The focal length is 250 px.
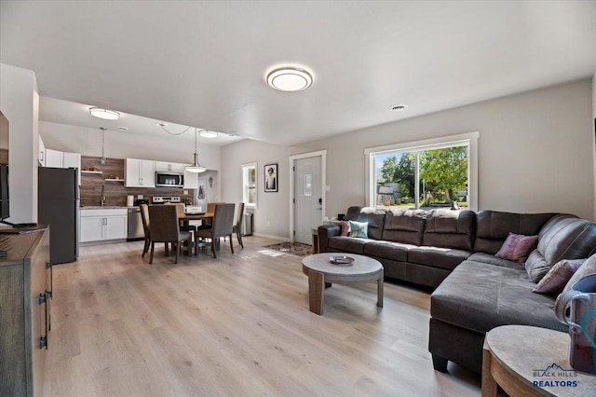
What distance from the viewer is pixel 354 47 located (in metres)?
2.08

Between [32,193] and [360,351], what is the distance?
3474mm

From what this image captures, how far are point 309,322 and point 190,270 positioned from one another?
2.26m

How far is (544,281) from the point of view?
163 centimetres

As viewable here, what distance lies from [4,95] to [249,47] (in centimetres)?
245

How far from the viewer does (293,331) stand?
205 centimetres

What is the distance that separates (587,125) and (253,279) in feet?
13.8

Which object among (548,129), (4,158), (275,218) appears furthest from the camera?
(275,218)

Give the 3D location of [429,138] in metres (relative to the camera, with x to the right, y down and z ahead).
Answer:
(2.02, -0.92, 3.79)

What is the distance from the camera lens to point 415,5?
1613 millimetres

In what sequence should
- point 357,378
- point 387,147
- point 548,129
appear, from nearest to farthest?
point 357,378 → point 548,129 → point 387,147

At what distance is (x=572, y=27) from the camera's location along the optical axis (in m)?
1.84

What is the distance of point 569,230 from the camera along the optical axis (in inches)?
72.3

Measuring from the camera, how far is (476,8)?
1.65 meters

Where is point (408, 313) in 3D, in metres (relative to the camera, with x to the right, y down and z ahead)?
(1.05, 1.10, 2.36)

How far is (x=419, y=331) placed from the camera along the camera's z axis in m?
2.05

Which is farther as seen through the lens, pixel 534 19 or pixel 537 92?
pixel 537 92

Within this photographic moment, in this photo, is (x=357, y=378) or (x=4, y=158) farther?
(x=4, y=158)

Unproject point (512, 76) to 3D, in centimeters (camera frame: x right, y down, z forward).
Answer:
(225, -128, 260)

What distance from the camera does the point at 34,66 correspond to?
2367mm

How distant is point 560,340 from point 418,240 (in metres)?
2.48

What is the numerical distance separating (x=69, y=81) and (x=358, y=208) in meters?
4.11
